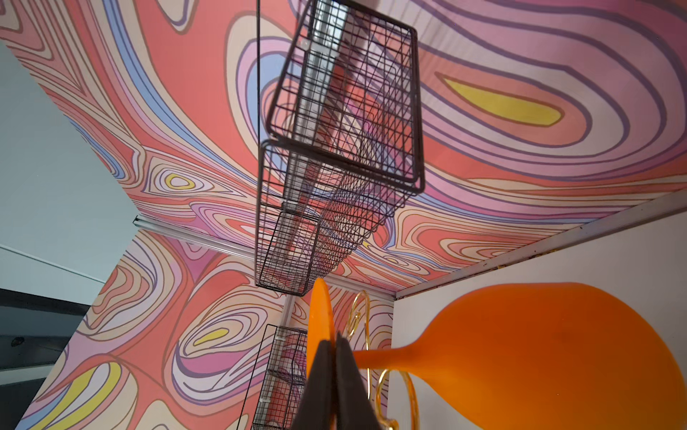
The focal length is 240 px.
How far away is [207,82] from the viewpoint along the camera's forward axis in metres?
0.351

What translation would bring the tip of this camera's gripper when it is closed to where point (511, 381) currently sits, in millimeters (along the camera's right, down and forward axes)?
(86, 24, 20)

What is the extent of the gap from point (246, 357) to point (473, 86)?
0.848 m

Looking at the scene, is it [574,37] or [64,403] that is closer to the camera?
[574,37]

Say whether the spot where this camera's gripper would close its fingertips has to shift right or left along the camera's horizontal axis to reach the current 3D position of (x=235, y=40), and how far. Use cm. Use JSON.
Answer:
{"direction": "left", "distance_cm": 11.7}

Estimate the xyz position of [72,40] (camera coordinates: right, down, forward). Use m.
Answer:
(-0.374, -0.234, 0.346)

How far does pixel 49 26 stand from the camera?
1.102 ft

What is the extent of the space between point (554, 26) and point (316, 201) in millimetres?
417

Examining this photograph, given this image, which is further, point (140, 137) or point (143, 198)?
point (143, 198)

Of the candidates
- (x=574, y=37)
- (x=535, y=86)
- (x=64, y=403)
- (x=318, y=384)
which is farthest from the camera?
(x=64, y=403)

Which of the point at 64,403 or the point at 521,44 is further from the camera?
the point at 64,403

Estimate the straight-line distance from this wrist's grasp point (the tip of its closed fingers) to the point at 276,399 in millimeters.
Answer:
785

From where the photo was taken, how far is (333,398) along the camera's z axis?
71mm

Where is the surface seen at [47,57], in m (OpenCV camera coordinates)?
(-0.456, -0.235, 0.383)

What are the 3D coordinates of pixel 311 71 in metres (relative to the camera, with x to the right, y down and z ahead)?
(-0.021, -0.136, 0.244)

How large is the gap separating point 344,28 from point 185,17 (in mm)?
208

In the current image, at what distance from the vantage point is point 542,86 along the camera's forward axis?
0.253m

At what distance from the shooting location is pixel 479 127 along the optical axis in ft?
1.010

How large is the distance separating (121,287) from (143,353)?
0.671 feet

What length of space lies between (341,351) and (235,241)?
84.3 cm

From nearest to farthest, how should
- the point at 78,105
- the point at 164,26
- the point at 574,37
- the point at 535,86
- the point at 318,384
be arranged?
the point at 318,384, the point at 574,37, the point at 535,86, the point at 164,26, the point at 78,105

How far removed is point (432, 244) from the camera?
574 millimetres

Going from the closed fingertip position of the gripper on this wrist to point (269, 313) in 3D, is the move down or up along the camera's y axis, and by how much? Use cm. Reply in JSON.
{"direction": "down", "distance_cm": 26.1}

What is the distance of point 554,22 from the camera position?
0.211 meters

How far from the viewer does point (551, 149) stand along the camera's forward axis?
0.307 m

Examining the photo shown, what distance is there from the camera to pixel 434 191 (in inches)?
16.75

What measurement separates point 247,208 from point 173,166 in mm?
187
